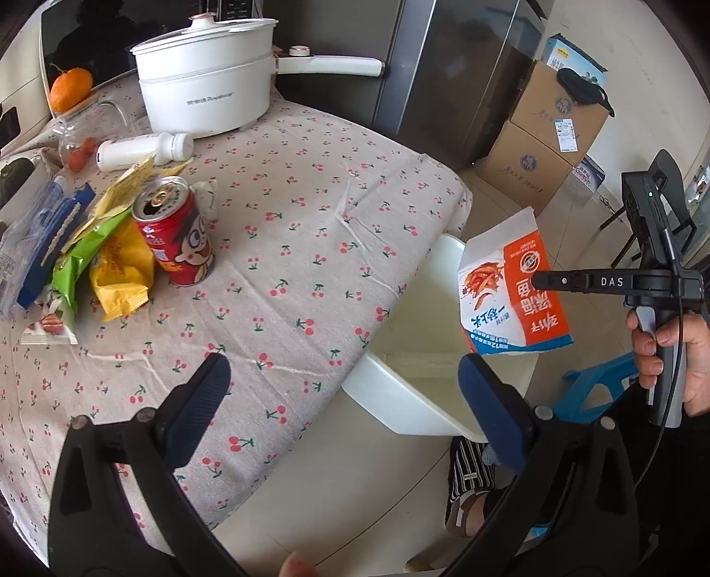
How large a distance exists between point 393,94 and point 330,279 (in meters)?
0.444

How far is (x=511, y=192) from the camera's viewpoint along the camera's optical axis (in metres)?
0.943

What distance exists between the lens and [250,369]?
0.607ft

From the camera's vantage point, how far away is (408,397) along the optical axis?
0.250 m

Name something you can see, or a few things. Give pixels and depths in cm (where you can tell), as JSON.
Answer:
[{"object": "red can", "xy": [175, 231], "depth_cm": 16.3}, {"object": "bin", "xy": [399, 395]}, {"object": "white bottle", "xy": [142, 150], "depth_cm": 26.6}, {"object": "cherry-print tablecloth", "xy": [288, 249], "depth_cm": 25.2}, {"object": "carton", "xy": [514, 293], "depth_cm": 24.5}, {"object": "white electric pot", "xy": [208, 89], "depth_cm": 26.5}]

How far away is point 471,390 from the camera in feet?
0.295

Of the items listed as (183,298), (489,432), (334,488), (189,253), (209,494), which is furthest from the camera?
(334,488)

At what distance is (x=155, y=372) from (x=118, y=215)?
13.2cm

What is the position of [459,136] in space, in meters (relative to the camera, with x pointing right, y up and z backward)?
(0.367, 0.450, -0.723)

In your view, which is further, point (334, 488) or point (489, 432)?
point (334, 488)

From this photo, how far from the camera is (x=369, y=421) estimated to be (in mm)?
453

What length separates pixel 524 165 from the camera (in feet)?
2.735

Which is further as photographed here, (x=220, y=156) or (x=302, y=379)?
(x=220, y=156)

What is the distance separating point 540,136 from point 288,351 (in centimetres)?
109.8

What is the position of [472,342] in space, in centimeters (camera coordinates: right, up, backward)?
(15.2, -7.4, -29.0)

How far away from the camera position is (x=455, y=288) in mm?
407

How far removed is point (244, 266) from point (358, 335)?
11.8cm

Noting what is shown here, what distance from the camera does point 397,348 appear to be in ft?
1.455
